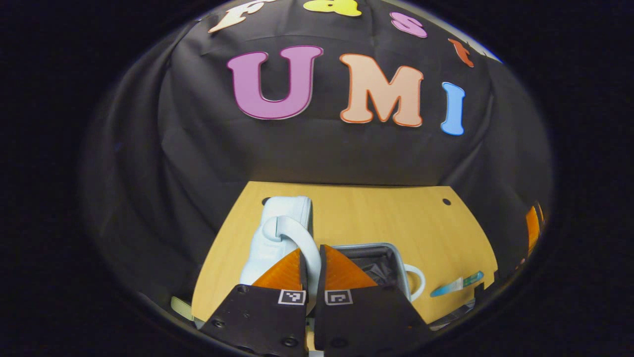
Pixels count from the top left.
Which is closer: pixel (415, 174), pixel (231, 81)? pixel (231, 81)
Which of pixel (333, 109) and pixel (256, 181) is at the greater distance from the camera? pixel (256, 181)
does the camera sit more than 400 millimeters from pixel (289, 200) no
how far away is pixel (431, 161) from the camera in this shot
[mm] 614
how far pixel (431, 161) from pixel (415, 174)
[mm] 114
